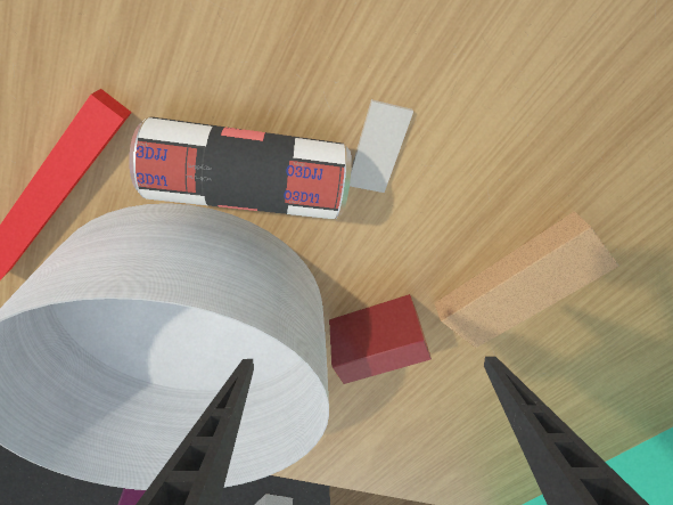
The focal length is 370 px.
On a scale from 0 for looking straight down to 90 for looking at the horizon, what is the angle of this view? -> 39°.
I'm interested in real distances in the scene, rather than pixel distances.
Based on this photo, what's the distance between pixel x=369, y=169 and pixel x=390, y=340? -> 15.6 centimeters.
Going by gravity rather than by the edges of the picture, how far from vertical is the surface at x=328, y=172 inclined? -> 52°.
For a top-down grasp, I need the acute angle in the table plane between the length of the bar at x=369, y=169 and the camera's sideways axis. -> 76°.
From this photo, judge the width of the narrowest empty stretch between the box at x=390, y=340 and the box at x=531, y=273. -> 1.9 centimeters.
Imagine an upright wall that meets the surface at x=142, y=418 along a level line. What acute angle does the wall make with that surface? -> 2°.
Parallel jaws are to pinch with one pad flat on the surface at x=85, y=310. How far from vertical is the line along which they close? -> 0°.
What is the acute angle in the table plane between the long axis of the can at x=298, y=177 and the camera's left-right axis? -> 10°.
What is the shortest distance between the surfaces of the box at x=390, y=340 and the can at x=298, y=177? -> 13.4 centimeters.
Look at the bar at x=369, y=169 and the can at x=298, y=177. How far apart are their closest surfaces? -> 0.7 centimeters.
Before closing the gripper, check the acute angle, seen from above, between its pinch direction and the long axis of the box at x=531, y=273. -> 44°.
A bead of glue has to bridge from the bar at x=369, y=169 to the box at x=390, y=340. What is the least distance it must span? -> 12.2 centimeters.
